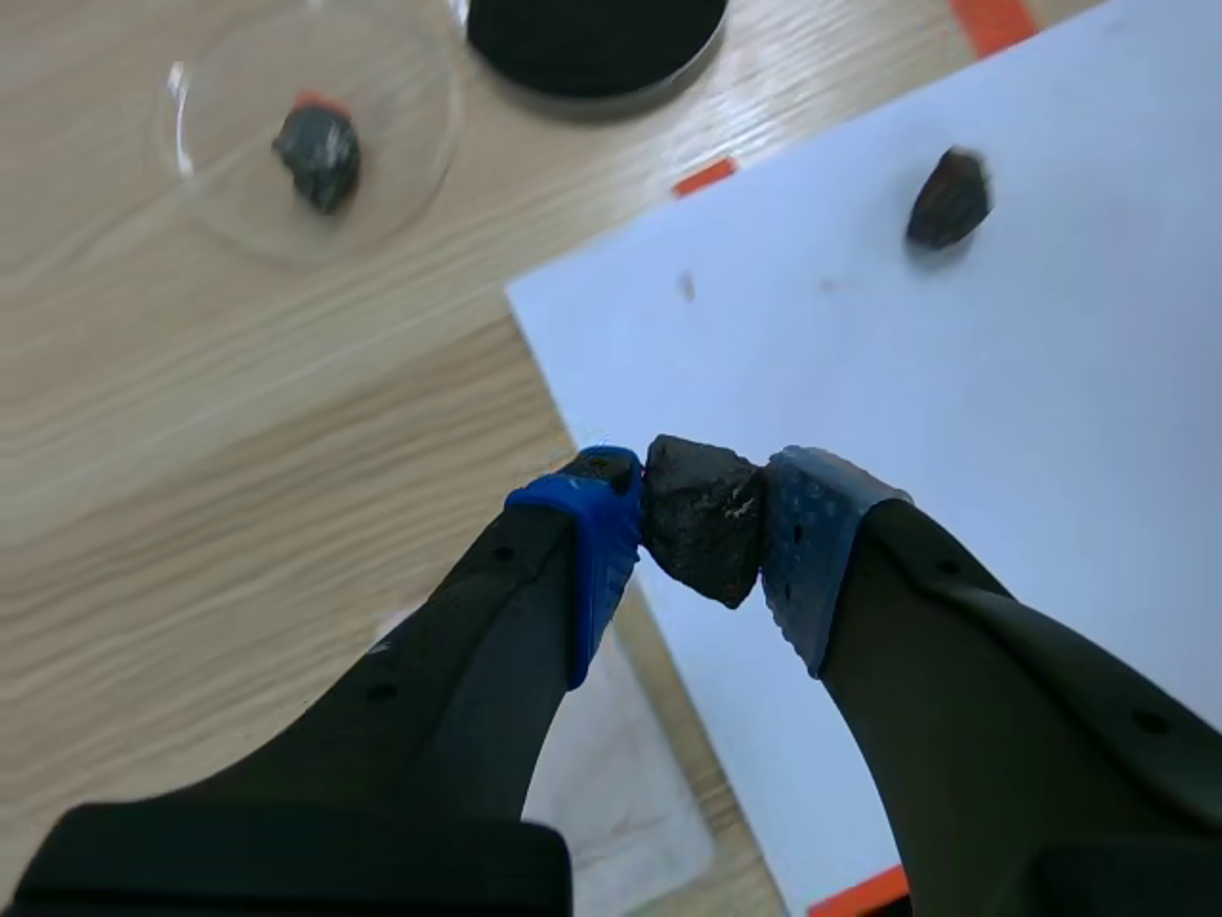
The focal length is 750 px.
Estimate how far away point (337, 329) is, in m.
0.225
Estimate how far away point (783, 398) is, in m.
0.218
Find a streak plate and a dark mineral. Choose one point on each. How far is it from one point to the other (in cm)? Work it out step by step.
Streak plate: pixel (615, 788), depth ~ 20.3 cm
Dark mineral: pixel (697, 512), depth ~ 14.2 cm
Offset across the image ~ 8.0 cm
Depth offset = 20.3 - 14.2 = 6.1 cm
Distance = sqrt(offset across the image**2 + depth offset**2) = sqrt(8.0**2 + 6.1**2) = 10.1 cm
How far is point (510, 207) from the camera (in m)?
0.225
